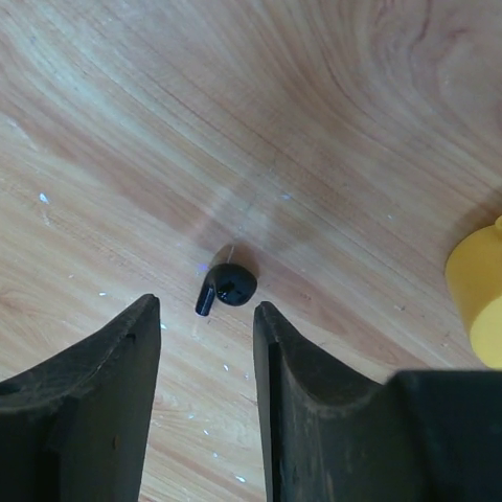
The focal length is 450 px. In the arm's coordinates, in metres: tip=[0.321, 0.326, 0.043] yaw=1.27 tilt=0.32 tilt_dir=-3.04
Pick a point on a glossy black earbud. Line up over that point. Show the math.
Glossy black earbud: pixel (229, 281)
Spot straight below the gripper: (215, 265)
Offset right in the picture ≈ 0.006 m
Offset up in the picture ≈ -0.005 m
Picture right, in the arm's axes = (cos(yaw), sin(yaw)) = (cos(1.27), sin(1.27)) = (0.296, 0.955)
Picture up, in the arm's axes = (-sin(yaw), cos(yaw)) = (-0.955, 0.296)
Move = offset right × picture right + offset up × picture up = 0.006 × (0.296, 0.955) + (-0.005) × (-0.955, 0.296) = (0.007, 0.004) m
Goal = tip + move = (0.321, 0.326) + (0.007, 0.004) = (0.328, 0.330) m
Length of the move = √(0.007² + 0.004²) = 0.008 m
Lined up before moving (within 0.02 m)? 0.008 < 0.02, so yes
